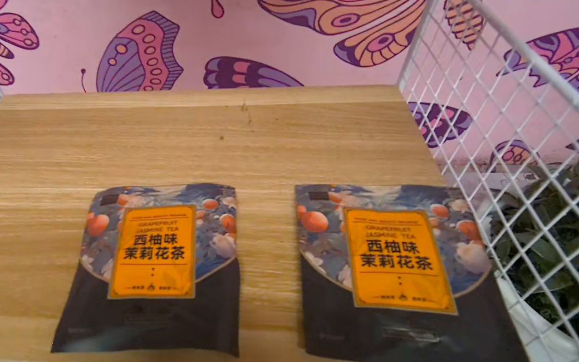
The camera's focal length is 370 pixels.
- What's the camera's distance to point (92, 358) (metres)? Roughly is fine.
- approximately 0.13 m
- Which lies at the greater depth: point (126, 2) or point (295, 236)?
- point (126, 2)
- What depth does the camera see point (38, 224) at (metres)? Roughly is fine.
- approximately 0.18 m
- Any idea how far point (295, 236) is from point (322, 107) (metres)? Roughly is fine.
- approximately 0.11 m
